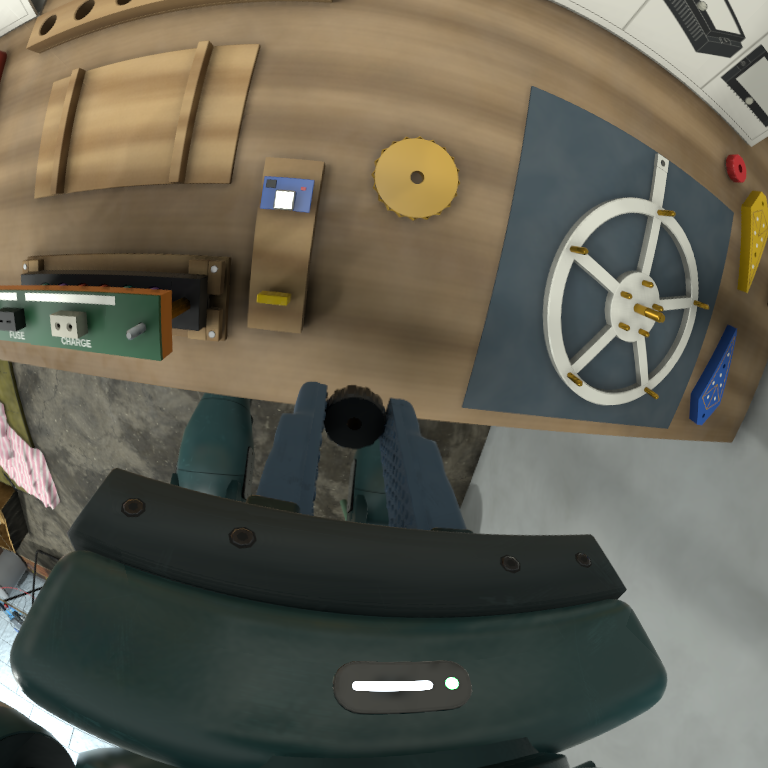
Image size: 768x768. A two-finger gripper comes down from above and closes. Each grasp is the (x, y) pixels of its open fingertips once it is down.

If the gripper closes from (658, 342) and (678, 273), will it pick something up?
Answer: No

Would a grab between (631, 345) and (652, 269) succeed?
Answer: Yes

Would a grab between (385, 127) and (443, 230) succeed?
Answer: Yes

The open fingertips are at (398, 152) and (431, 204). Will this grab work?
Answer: No

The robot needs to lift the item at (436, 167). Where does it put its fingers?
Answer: [[374, 135], [454, 222]]

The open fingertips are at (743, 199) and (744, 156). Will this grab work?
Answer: No

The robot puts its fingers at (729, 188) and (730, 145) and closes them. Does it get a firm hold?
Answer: Yes

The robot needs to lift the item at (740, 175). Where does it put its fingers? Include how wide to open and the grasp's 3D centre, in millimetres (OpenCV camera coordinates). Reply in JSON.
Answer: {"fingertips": [[727, 144], [735, 192]], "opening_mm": 51, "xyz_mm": [349, -216, 187]}

